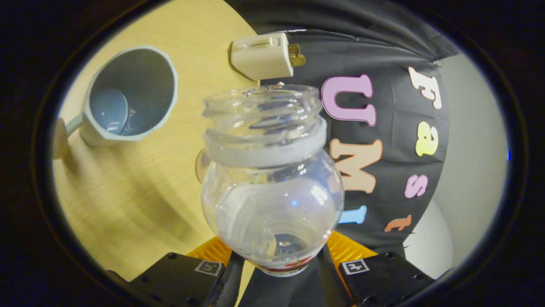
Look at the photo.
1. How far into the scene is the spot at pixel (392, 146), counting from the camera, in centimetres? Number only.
70.3
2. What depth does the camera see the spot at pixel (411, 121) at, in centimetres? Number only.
64.3
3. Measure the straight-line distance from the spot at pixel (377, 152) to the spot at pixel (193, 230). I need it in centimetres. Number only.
91.0
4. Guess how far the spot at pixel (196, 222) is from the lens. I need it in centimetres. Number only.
25.0
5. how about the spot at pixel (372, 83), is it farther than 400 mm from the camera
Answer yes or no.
Yes
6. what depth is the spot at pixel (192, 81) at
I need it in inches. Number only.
9.8
